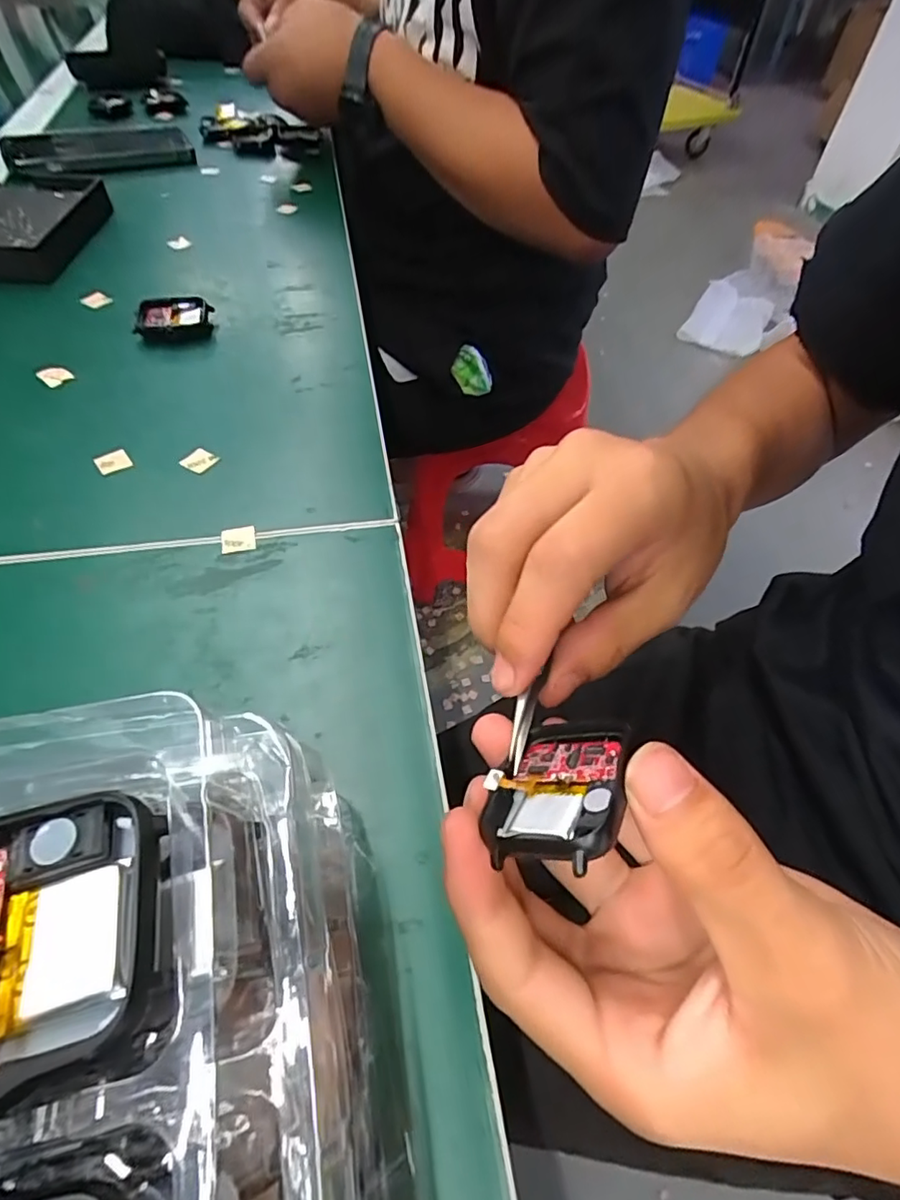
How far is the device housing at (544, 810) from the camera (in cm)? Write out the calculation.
Edge pixels: (577, 727), (577, 877)
Actual span: about 4.0 cm
Span in pixels = 877 - 727 = 150 px
Focal length: about 570 px
Depth = focal length * actual span / span in pixels = 570 * 4.0 / 150 = 15.2 cm
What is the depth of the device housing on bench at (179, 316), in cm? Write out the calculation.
Edge pixels: (135, 321), (213, 316)
Actual span: about 5.1 cm
Span in pixels = sqrt((213 - 135)^2 + (321 - 316)^2) = 78 px
Depth = focal length * actual span / span in pixels = 570 * 5.1 / 78 = 37.3 cm
